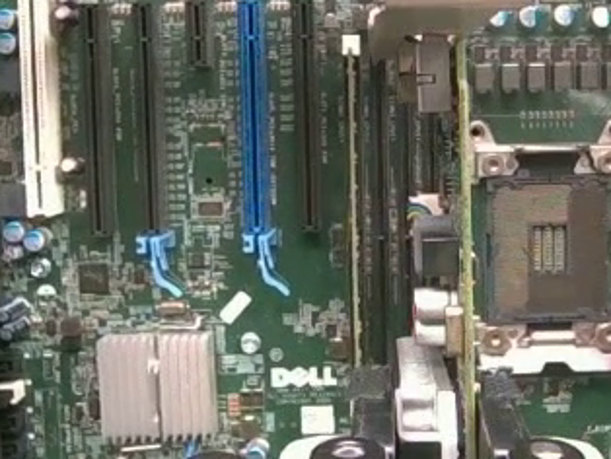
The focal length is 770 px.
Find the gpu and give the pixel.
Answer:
[462,269]

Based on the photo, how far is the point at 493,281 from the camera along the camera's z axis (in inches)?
11.98

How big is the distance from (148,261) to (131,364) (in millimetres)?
41

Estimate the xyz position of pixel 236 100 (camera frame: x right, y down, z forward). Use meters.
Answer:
(-0.027, -0.051, 0.304)

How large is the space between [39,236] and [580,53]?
225 millimetres

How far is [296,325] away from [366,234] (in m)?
0.05

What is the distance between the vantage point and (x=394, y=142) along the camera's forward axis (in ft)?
0.98

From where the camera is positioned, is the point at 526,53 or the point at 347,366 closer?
the point at 526,53

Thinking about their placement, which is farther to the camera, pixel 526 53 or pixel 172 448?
pixel 172 448

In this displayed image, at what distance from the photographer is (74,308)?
12.55 inches

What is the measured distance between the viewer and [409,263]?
304 millimetres

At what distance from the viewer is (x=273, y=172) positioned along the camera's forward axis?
30.5 cm

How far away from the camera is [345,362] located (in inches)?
12.43

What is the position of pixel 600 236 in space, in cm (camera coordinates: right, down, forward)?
(11.9, 0.3, 29.9)

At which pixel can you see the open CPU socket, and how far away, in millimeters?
[545, 247], 301 millimeters

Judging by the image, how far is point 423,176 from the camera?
0.30 m

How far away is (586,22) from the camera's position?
0.948ft

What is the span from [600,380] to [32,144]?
0.797 ft

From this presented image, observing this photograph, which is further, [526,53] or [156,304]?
[156,304]
